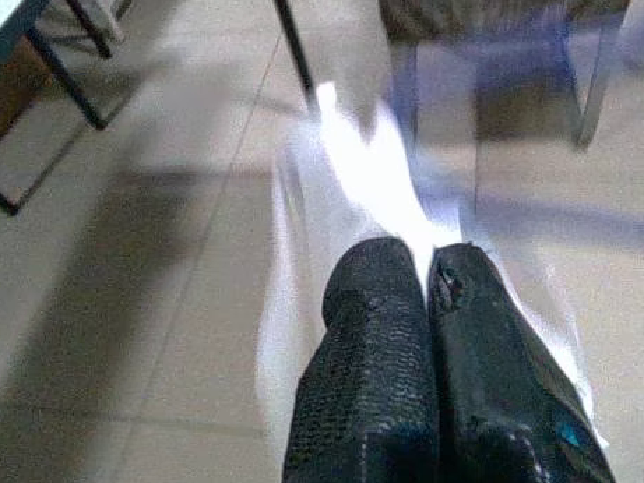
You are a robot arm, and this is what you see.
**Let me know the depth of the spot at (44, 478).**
931 mm.

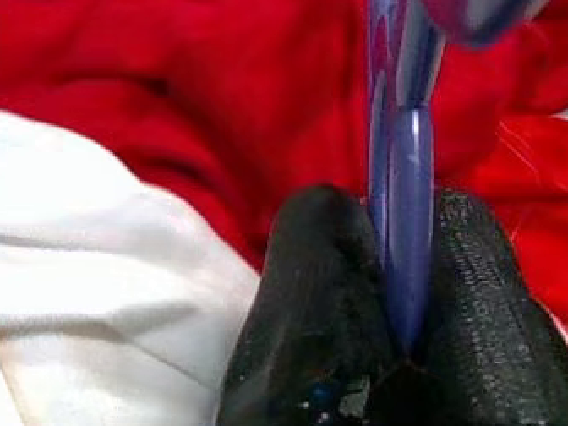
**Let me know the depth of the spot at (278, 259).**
72 mm.

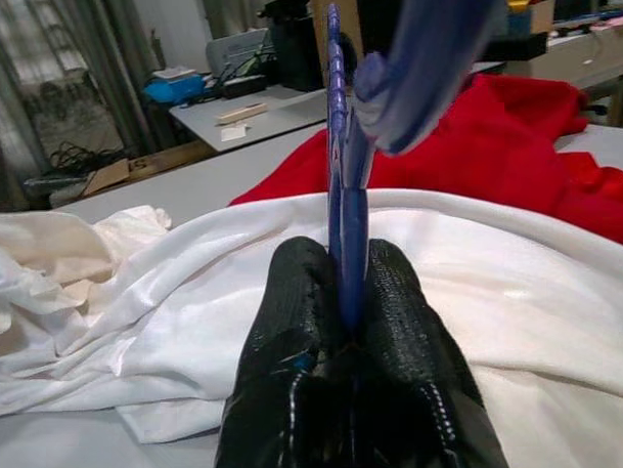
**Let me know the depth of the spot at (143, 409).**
221 mm.

